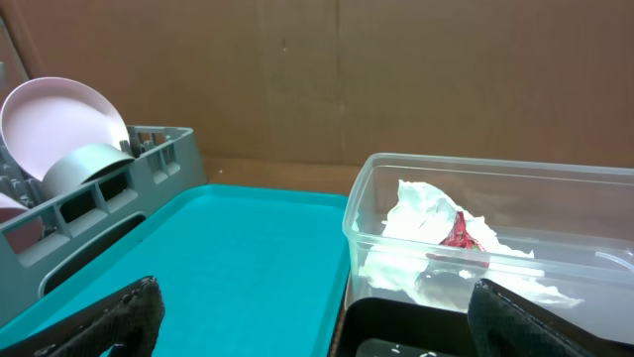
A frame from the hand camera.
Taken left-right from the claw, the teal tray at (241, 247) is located 9.6 centimeters left.
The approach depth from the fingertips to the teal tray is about 26.8 centimeters.
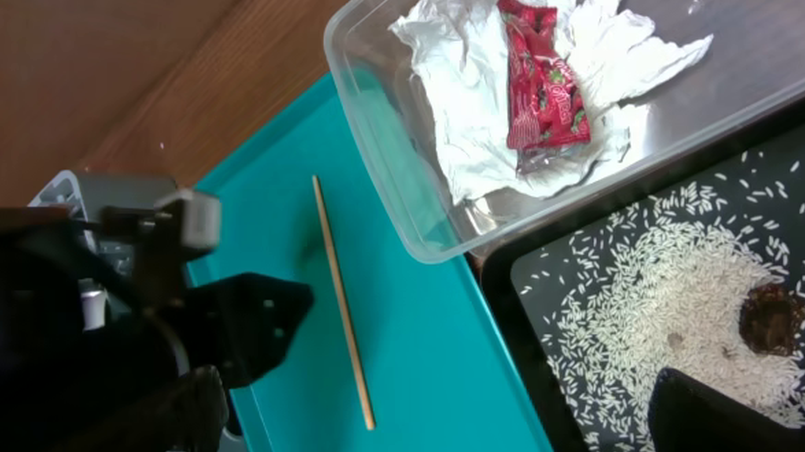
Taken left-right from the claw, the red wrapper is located 7.1 centimeters right.
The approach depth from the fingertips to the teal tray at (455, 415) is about 19.6 centimeters.
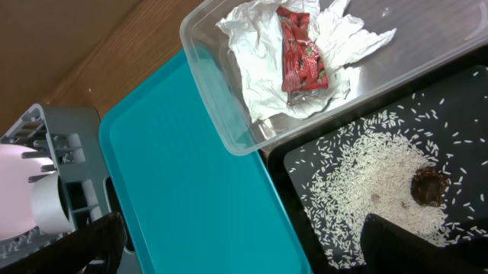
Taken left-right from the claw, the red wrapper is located 7.1 centimeters right.
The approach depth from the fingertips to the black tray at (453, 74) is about 19.9 centimeters.
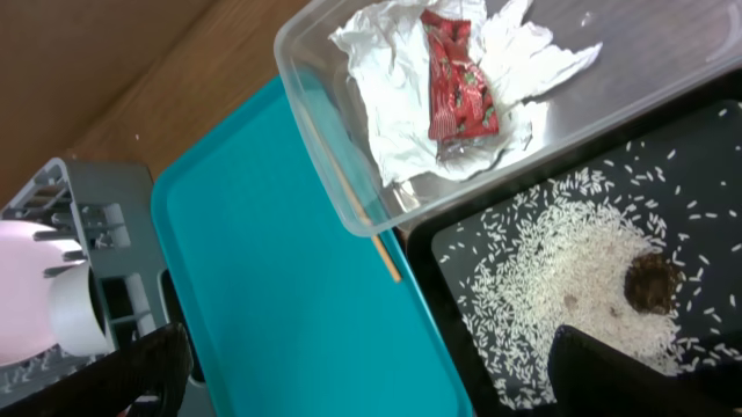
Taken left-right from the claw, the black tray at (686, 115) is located 22.7 centimeters right.
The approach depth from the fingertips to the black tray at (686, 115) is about 20.0 centimeters.
